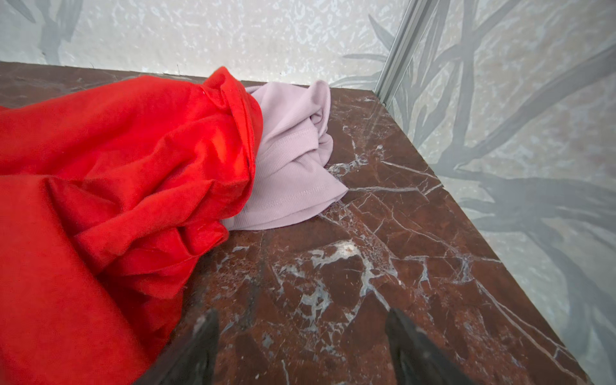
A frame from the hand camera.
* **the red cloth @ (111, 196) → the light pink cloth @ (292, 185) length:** 14.3 cm
